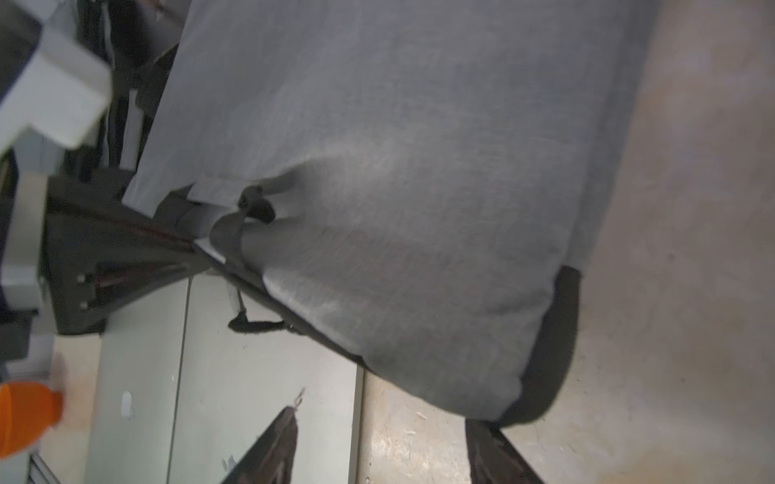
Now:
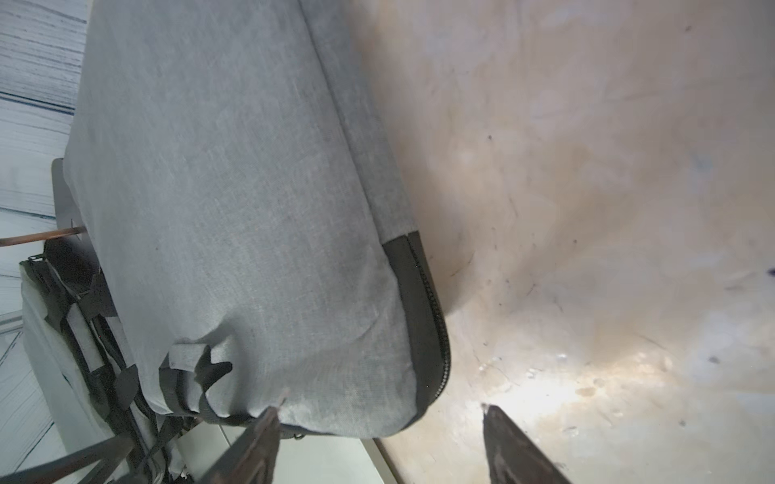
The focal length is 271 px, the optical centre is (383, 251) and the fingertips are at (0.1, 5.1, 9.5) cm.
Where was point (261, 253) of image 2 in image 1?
[409, 177]
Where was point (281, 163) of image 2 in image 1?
[515, 126]
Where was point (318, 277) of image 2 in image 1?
[463, 241]
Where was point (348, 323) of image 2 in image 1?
[466, 296]
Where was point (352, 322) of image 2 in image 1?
[474, 299]
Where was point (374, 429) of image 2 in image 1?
[437, 394]
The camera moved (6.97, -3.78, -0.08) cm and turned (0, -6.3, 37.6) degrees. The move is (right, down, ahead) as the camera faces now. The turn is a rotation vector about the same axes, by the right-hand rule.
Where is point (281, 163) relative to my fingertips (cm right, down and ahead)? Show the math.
In image 1: (515, 126)
Lens distortion: small
Corrected for the turn = (515, 126) rotated by (0, 6.3, -37.6) degrees = (441, 54)
Parallax in x = 441 - 281 = 160 px
Pixels from centre = 441 - 383 = 58 px
Depth = (focal length · move right - pixels from centre · move ahead) / parallax = (271 · 6.97 - 58 · (-0.08)) / 160 = (1888.87 - (-4.64)) / 160 = 1893.51 / 160 = 11.8 cm
Right of the camera ≈ -4.4 cm
Down from the camera ≈ -3.6 cm
Offset = (right, down, depth) - fingertips = (-4.4, -3.6, 11.8) - (0.1, 5.1, 9.5) = (-4.5, -8.7, 2.3) cm
Between the fingers? no
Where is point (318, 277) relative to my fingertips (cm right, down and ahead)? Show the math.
In image 1: (463, 241)
Lens distortion: small
Corrected for the turn = (463, 241) rotated by (0, 6.3, -37.6) degrees = (471, 183)
Parallax in x = 471 - 318 = 153 px
Pixels from centre = 471 - 383 = 88 px
Depth = (focal length · move right - pixels from centre · move ahead) / parallax = (271 · 6.97 - 88 · (-0.08)) / 153 = (1888.87 - (-7.04)) / 153 = 1895.91 / 153 = 12.4 cm
Right of the camera = (x - centre x) · depth / focal length = (318 - 383) · 12.4 / 271 = -3.0 cm
Down from the camera = (y - centre y) · depth / focal length = (277 - 251) · 12.4 / 271 = 1.2 cm
Offset = (right, down, depth) - fingertips = (-3.0, 1.2, 12.4) - (0.1, 5.1, 9.5) = (-3.1, -3.9, 2.9) cm
Between the fingers? no
